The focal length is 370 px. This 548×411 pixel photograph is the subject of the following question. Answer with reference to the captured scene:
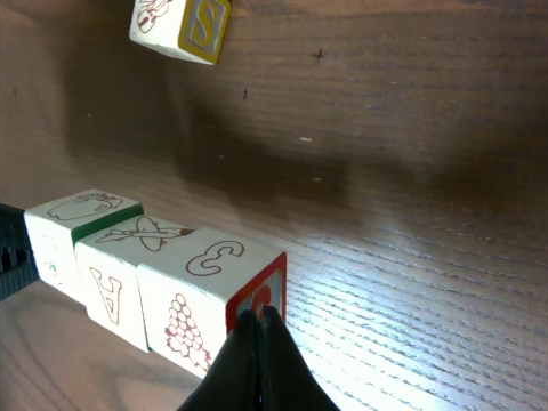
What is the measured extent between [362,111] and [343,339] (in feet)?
0.308

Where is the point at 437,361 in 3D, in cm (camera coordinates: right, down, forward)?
(6.0, 5.8, 14.1)

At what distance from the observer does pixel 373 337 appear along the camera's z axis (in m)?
0.151

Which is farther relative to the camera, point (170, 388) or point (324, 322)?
point (170, 388)

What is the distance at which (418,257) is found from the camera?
0.142 m

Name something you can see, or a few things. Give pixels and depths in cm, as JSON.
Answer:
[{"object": "blocks", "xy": [150, 280], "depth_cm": 9.5}]

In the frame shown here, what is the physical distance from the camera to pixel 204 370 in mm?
94

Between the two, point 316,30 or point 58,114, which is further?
point 58,114

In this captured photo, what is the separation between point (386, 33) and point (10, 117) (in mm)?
267

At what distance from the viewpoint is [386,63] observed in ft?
0.473

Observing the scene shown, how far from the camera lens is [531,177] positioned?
0.413ft

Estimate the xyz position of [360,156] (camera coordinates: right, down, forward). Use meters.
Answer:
(0.034, -0.019, 0.150)

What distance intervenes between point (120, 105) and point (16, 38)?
12.5cm

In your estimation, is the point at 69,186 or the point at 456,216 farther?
the point at 69,186

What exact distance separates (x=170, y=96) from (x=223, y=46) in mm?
39

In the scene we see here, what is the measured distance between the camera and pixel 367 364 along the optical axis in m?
0.153

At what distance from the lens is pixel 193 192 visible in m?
0.188

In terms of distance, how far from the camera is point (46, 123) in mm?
242
